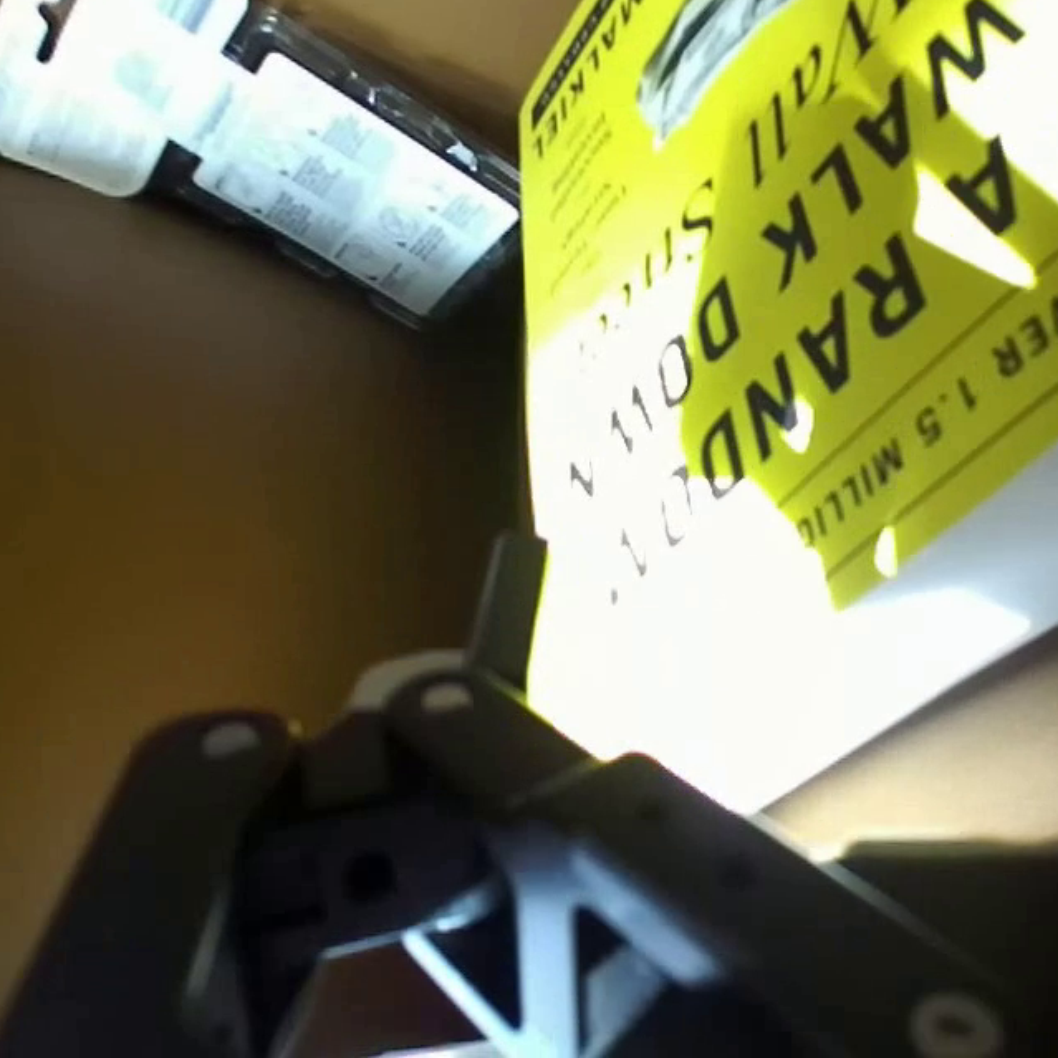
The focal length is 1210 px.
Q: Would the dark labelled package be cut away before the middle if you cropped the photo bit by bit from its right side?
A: no
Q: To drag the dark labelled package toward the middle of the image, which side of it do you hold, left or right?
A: right
